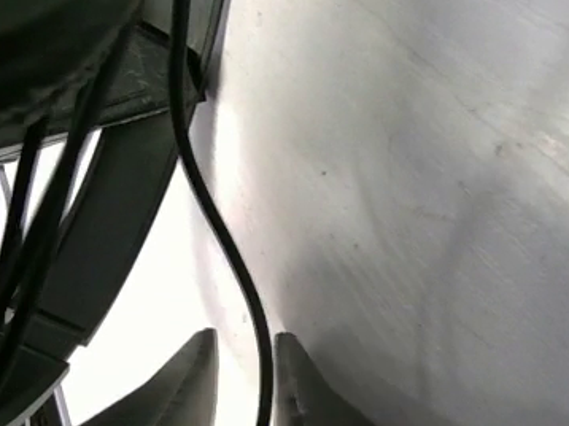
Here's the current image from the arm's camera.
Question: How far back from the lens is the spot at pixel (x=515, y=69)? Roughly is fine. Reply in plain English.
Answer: The spot at pixel (x=515, y=69) is at a depth of 9 cm.

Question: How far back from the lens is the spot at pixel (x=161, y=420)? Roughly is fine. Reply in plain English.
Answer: The spot at pixel (x=161, y=420) is at a depth of 9 cm.

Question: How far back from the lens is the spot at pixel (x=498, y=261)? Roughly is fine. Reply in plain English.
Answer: The spot at pixel (x=498, y=261) is at a depth of 10 cm.

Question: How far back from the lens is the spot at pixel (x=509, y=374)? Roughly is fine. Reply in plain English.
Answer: The spot at pixel (x=509, y=374) is at a depth of 9 cm.

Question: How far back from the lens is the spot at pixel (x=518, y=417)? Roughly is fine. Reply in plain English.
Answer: The spot at pixel (x=518, y=417) is at a depth of 9 cm.

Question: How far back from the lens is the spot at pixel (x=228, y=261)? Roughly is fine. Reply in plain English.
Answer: The spot at pixel (x=228, y=261) is at a depth of 17 cm.

